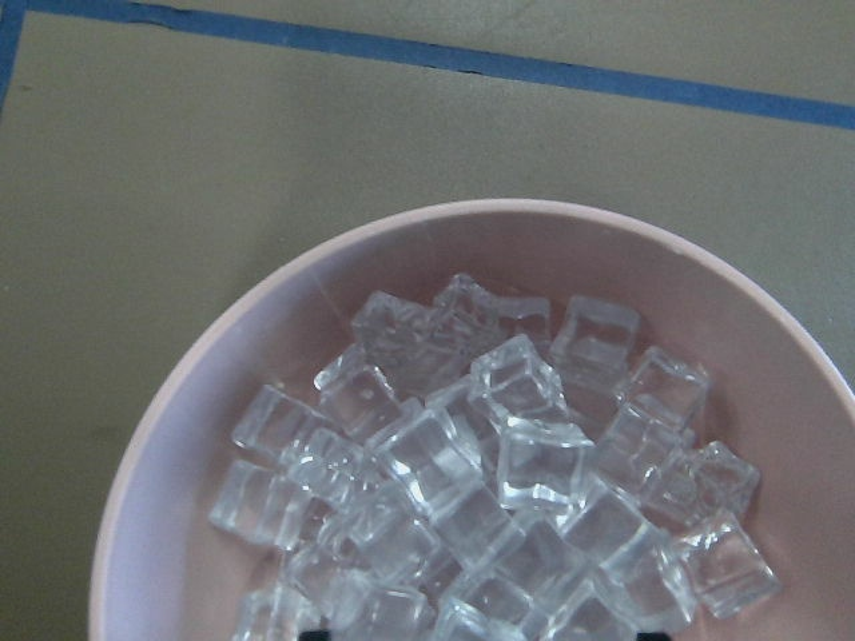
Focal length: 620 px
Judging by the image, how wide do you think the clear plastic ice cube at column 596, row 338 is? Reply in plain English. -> Looks like 0.9 inches.
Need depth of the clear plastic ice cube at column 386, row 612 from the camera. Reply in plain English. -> That's 7.2 inches.
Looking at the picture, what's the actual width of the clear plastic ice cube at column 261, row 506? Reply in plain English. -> I'd put it at 1.1 inches.
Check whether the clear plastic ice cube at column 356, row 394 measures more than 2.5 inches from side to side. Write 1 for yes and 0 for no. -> 0
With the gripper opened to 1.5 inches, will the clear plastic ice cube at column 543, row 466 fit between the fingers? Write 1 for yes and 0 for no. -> 1
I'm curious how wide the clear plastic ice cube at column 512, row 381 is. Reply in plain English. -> The clear plastic ice cube at column 512, row 381: about 1.1 inches.
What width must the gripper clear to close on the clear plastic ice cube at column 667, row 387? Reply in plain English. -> About 0.9 inches.
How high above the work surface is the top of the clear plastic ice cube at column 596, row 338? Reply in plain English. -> Its top is 2.1 inches up.
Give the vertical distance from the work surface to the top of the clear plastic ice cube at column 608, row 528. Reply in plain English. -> Its top is 2.4 inches up.
